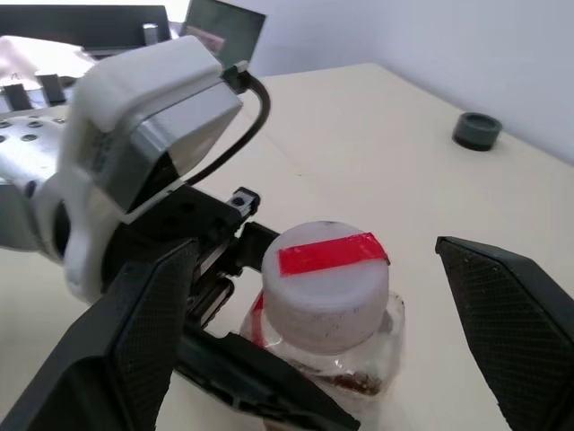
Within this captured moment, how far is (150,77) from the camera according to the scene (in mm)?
91

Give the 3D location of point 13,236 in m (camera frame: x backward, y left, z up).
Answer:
(-0.171, 0.134, -0.010)

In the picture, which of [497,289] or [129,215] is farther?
[129,215]

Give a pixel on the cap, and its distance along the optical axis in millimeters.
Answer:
(325, 284), 102 millimeters

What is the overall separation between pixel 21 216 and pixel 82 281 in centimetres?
5.8

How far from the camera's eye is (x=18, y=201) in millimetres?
154

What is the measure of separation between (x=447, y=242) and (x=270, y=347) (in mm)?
64

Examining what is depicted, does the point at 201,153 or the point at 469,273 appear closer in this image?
the point at 469,273

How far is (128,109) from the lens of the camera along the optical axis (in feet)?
0.285

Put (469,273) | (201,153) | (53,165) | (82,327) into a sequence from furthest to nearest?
(53,165), (201,153), (469,273), (82,327)

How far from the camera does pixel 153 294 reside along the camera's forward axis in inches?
2.83

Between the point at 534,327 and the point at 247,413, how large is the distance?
8.0 centimetres

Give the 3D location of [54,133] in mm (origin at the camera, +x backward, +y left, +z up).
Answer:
(-176, 117, 42)

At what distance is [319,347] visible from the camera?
106 mm

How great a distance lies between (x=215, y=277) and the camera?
15.9 cm

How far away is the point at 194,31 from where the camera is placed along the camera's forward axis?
42.87 inches

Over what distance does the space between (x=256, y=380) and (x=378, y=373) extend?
0.128 ft

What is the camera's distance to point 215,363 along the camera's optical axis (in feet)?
0.353
